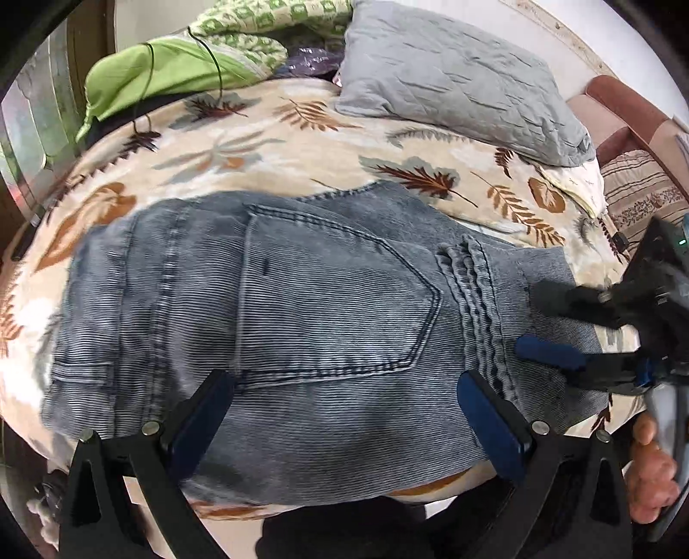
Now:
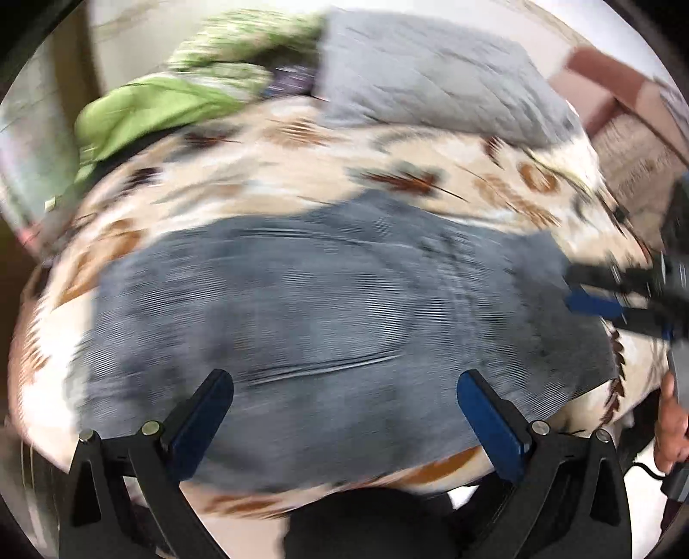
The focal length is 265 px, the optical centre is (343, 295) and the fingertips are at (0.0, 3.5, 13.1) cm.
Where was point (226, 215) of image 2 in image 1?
[230, 188]
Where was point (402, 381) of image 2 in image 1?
[410, 395]
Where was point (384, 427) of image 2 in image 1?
[389, 444]
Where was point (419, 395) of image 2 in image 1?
[426, 410]
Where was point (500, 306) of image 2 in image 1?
[512, 325]
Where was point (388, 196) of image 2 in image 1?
[404, 192]
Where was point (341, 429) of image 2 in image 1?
[345, 445]
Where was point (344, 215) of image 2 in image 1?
[359, 205]
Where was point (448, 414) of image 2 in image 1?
[454, 432]
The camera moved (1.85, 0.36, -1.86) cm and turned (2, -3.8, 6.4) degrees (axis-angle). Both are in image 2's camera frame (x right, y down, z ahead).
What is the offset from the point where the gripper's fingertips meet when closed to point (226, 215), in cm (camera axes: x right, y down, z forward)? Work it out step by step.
Same point in image 1: (230, 188)
Lens distortion: too large to triangulate
Estimated depth ~ 25.6 cm
Right of the camera ~ -12.6 cm
Down from the camera ~ -8.7 cm
From the fingertips = (right, down, depth) - fingertips = (-12.6, -8.7, 25.6) - (0.0, 3.5, 13.1) = (-12.6, -12.2, 12.5) cm
Between the fingers? no
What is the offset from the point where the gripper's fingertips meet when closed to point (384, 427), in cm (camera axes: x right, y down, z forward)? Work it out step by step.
Same point in image 1: (389, 444)
Lens distortion: too large to triangulate
Estimated depth ~ 14.1 cm
Right of the camera ~ 2.4 cm
Down from the camera ~ 7.8 cm
From the fingertips = (right, down, depth) - fingertips = (2.4, 7.8, 14.1) - (0.0, 3.5, 13.1) = (2.4, 4.3, 1.0) cm
Between the fingers? no
